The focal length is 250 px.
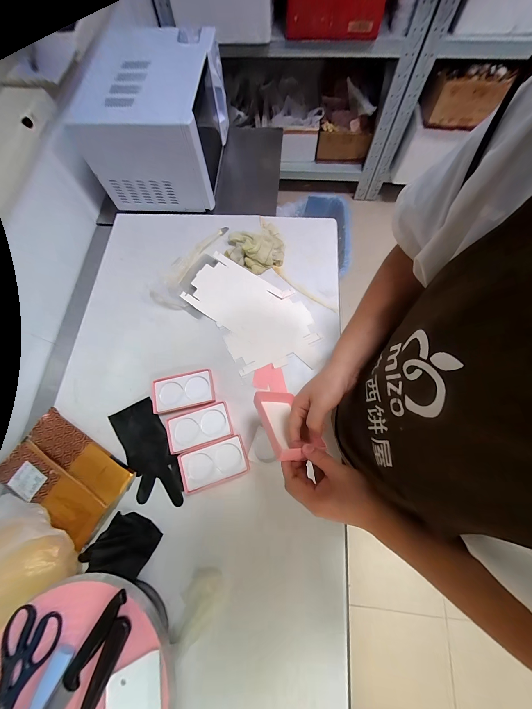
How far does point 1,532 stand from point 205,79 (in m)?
1.233

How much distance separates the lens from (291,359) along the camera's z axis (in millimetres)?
641

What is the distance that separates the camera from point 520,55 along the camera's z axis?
1.091 meters

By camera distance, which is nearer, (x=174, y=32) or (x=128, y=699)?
(x=128, y=699)

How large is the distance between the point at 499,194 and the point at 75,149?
36.68 inches

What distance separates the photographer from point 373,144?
140.2 cm

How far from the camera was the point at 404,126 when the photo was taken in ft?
4.224

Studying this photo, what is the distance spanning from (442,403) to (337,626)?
558 millimetres

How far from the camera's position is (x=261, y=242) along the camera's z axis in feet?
2.313

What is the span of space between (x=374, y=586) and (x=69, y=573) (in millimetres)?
1297

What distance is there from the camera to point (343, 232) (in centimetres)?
109.9

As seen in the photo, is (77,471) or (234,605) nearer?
(234,605)

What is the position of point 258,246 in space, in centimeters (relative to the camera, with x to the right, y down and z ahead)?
(-2.0, -30.2, 69.4)

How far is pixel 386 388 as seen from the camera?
0.965 feet

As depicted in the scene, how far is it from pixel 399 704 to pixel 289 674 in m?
1.264

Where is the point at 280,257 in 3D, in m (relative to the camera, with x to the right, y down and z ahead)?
(0.044, -0.283, 0.729)

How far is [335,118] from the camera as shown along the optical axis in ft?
4.599

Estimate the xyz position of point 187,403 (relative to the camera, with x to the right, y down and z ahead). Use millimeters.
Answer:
(-189, 120, 602)

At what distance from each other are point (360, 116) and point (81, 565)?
2.147 meters

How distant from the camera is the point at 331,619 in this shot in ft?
1.619

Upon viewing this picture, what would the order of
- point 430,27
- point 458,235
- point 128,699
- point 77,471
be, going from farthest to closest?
1. point 430,27
2. point 77,471
3. point 128,699
4. point 458,235

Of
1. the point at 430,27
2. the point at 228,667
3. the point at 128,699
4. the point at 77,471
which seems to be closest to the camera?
the point at 128,699

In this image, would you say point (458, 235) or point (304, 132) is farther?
point (304, 132)
